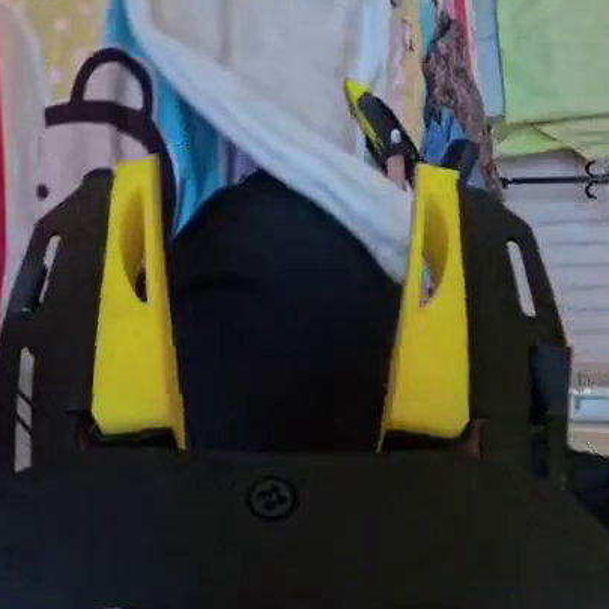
Operator: Which is nearer to us in this shot, the surface at [469, 469] or the surface at [501, 18]?
Robot: The surface at [469, 469]
Operator: Is the surface at [590, 405] nearer to the point the photo was taken from than the surface at [69, 125]?
Robot: No
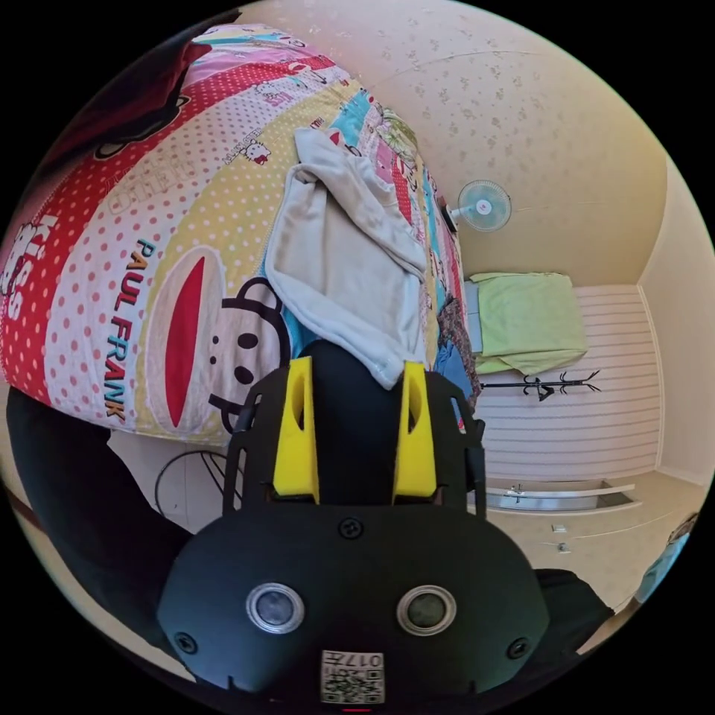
Operator: Which is nearer to us in this shot, the surface at [386, 208] or the surface at [182, 371]?
Robot: The surface at [182, 371]
Operator: Is the surface at [211, 337] nearer to the point the photo was taken from than the surface at [510, 370]?
Robot: Yes
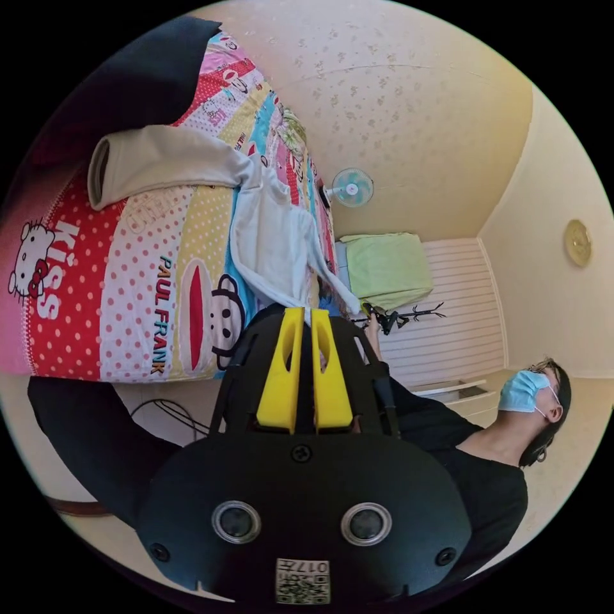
Operator: Which is nearer to us in this shot, the surface at [220, 256] or the surface at [348, 272]?
Robot: The surface at [220, 256]
Operator: Is the surface at [364, 293] nearer to the point the photo was taken from than the surface at [422, 179]?
Robot: No
